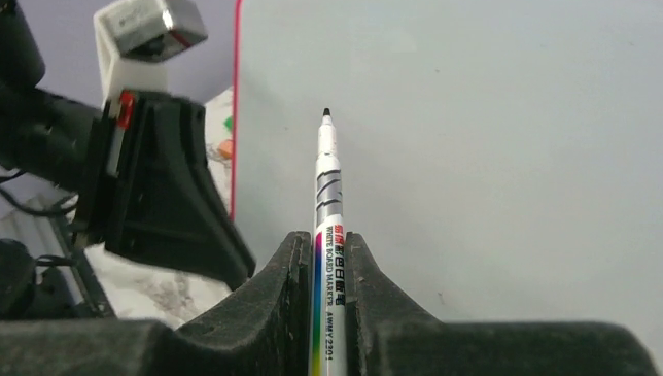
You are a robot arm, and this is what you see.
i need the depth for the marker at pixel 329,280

125mm

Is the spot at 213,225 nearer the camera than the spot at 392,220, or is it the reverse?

The spot at 213,225

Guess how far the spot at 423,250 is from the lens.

343mm

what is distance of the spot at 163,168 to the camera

265mm

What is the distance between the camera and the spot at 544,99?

278mm

